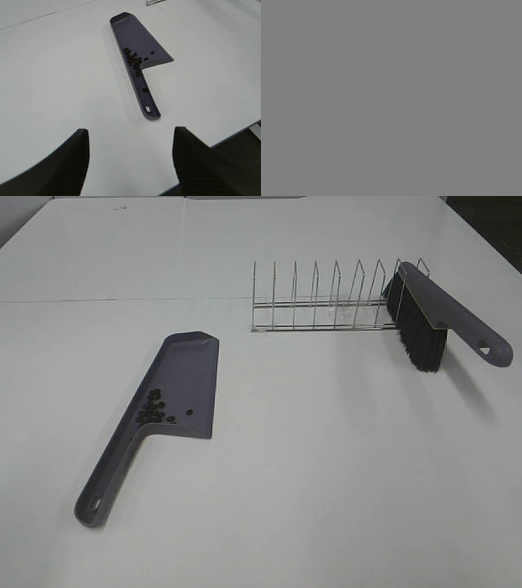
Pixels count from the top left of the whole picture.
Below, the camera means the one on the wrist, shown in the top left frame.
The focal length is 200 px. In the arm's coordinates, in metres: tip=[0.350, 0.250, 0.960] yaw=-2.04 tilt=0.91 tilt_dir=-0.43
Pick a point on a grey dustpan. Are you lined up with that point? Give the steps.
Grey dustpan: at (137, 34)
Spot straight below the gripper: (132, 185)
Error right in the image ≈ 0.011 m
Error up in the image ≈ 0.360 m
Image right, in the arm's axes = (cos(yaw), sin(yaw)) = (cos(-2.04), sin(-2.04)) = (-0.452, -0.892)
Image up, in the arm's axes = (-sin(yaw), cos(yaw)) = (0.892, -0.452)
Move = error right × image right + error up × image up = 0.011 × (-0.452, -0.892) + 0.360 × (0.892, -0.452) = (0.316, -0.173) m
Goal = tip + move = (0.350, 0.250) + (0.316, -0.173) = (0.666, 0.077) m
Length of the move = √(0.316² + (-0.173)²) = 0.360 m
Lined up (within 0.02 m)? 0.360 ≥ 0.02, so no
